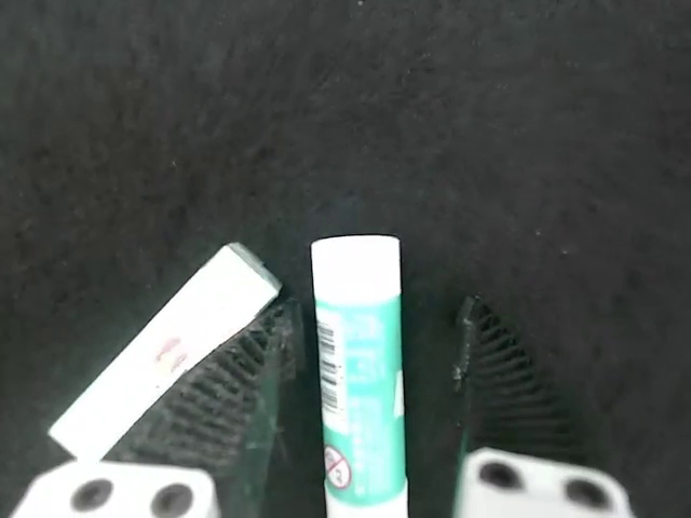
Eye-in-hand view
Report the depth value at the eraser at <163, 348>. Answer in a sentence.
The depth is 12 cm.

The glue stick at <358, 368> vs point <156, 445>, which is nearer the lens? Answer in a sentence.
It's point <156, 445>.

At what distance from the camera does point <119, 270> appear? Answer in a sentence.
It's about 12 cm away.

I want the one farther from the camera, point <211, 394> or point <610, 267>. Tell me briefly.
Probably point <610, 267>.

